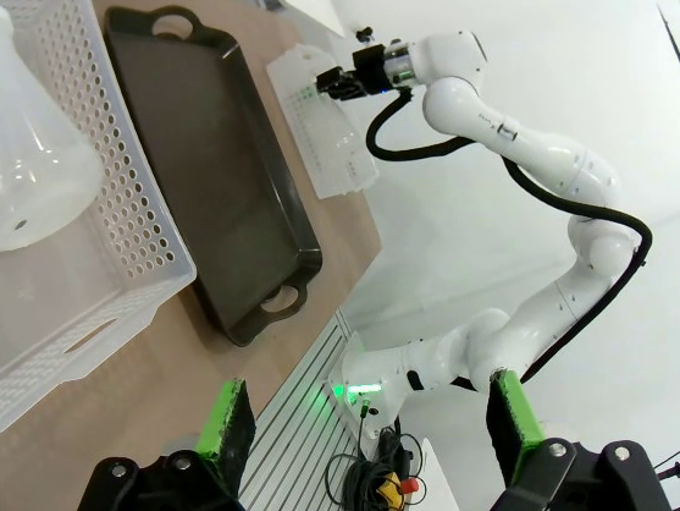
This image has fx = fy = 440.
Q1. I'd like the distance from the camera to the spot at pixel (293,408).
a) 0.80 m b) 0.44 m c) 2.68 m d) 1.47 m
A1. a)

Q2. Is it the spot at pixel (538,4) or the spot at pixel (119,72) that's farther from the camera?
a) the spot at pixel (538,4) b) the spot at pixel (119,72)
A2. a)

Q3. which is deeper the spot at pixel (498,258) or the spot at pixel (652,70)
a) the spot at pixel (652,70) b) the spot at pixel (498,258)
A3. b)

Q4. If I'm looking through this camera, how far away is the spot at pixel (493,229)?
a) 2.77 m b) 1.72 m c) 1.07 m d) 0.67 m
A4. b)

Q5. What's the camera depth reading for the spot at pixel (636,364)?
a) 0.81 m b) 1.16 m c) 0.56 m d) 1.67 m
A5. d)

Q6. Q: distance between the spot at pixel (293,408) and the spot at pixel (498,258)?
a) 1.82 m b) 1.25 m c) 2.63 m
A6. b)

